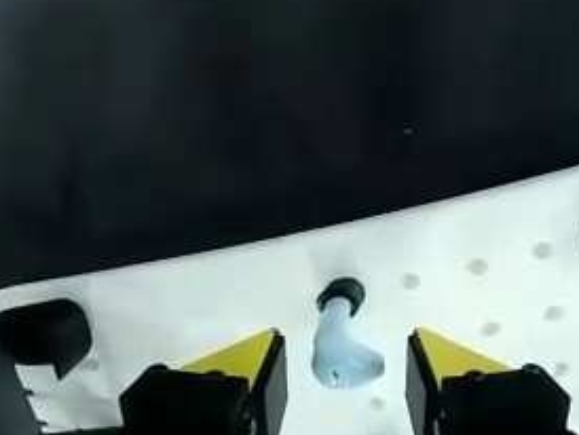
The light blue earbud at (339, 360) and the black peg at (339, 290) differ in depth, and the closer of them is the light blue earbud.
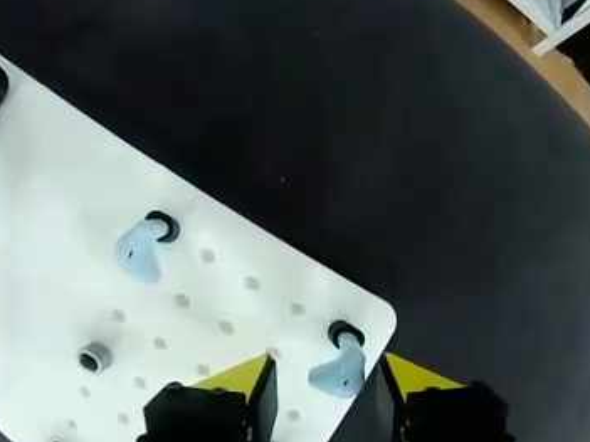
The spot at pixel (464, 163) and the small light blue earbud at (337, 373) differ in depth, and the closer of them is the small light blue earbud at (337, 373).
